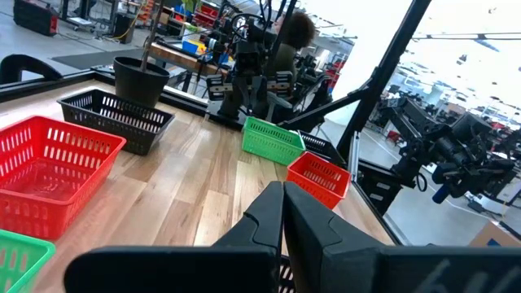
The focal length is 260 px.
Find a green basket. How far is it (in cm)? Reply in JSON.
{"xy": [275, 143], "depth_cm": 63.3}
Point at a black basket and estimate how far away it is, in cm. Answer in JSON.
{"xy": [85, 112], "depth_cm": 43.0}
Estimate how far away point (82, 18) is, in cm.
419.0
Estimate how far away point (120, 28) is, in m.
4.48
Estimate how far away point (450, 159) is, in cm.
73.3
